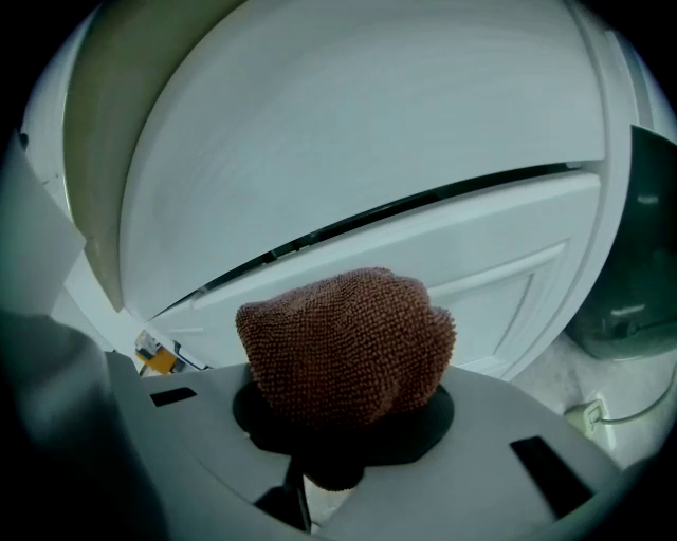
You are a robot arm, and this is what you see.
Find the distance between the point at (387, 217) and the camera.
5.0cm.
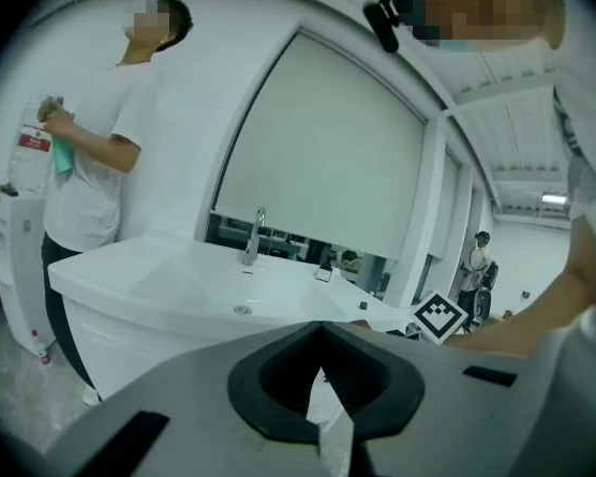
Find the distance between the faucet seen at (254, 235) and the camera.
63.5cm.
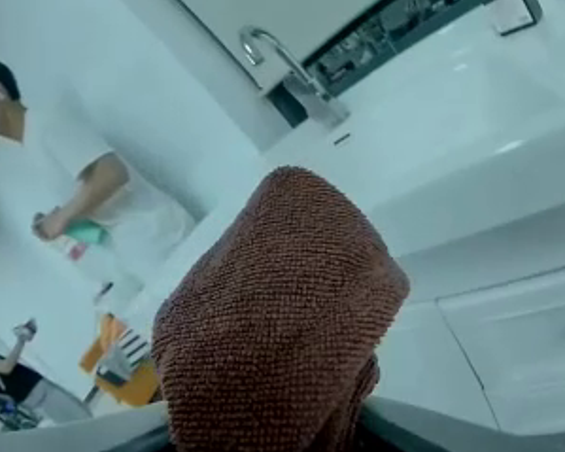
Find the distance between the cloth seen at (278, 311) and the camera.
6.7cm.
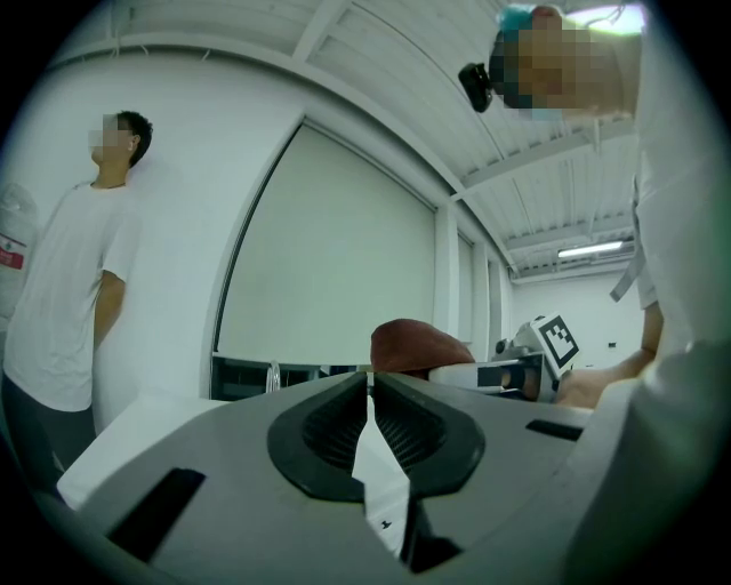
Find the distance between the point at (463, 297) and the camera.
202.1cm.
